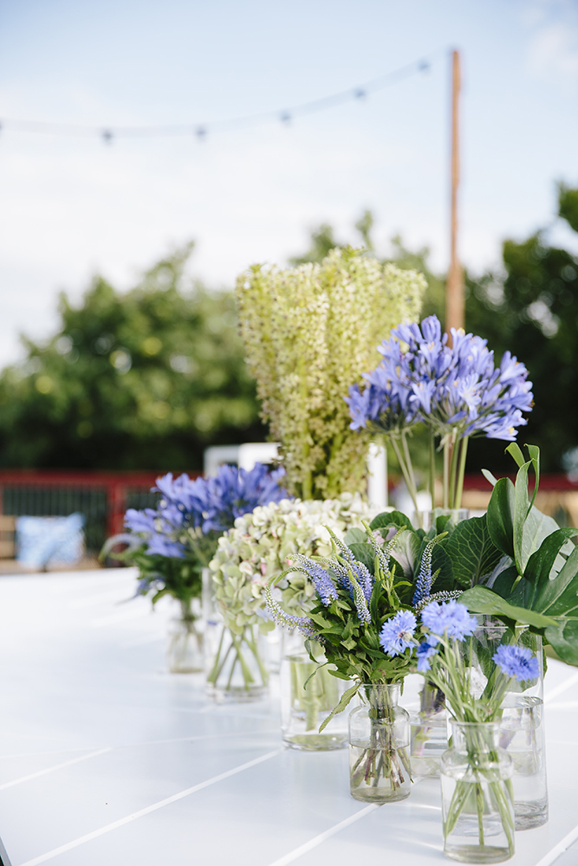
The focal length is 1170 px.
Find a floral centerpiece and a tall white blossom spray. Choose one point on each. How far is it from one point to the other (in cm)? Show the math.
Floral centerpiece: pixel (360, 650), depth ≈ 131.4 cm
Tall white blossom spray: pixel (319, 357), depth ≈ 171.0 cm
Difference across the image ≈ 35.8 cm
Depth difference = 171.0 − 131.4 = 39.6 cm
Distance = √(difference across the image² + depth difference²) = √(35.8² + 39.6²) = 53.4 cm
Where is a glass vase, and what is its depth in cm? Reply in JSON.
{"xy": [517, 720], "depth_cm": 124.8}
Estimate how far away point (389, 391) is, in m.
1.584
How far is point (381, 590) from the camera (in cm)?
130.5
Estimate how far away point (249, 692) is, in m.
1.746
